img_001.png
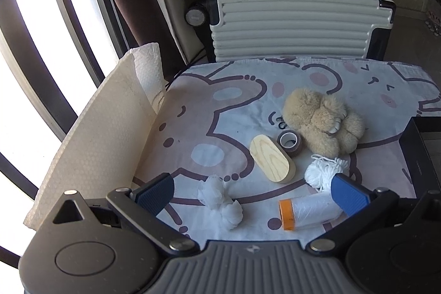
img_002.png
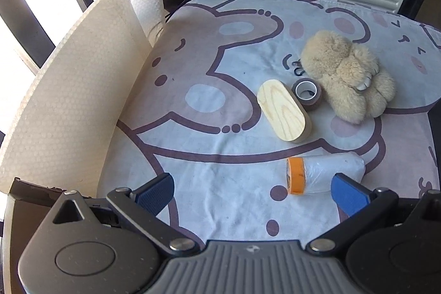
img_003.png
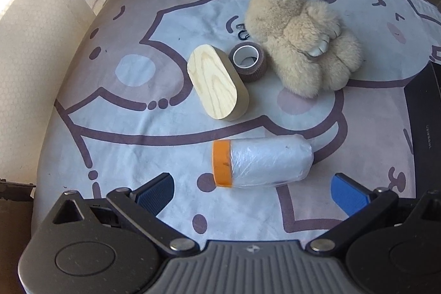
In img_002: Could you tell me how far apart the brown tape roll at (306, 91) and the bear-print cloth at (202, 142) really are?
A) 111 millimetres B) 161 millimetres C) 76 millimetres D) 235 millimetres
B
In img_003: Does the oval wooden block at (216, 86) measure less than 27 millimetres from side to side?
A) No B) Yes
A
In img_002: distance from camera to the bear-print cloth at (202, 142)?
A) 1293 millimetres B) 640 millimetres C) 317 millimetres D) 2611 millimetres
C
